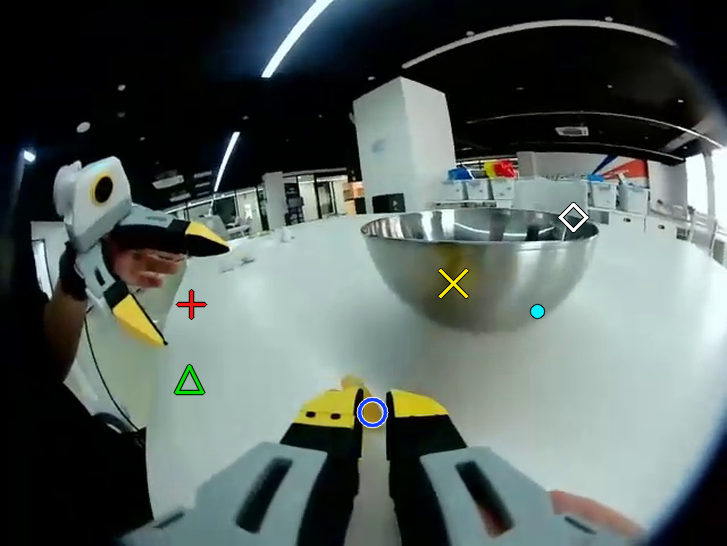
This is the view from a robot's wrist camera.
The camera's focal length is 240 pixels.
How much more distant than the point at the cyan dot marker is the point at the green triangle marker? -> 0.031 m
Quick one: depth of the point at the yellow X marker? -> 0.121 m
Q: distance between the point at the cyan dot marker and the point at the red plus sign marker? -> 0.478 m
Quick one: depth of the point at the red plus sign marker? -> 0.333 m
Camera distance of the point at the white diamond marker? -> 0.159 m
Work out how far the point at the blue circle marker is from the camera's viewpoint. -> 0.115 m
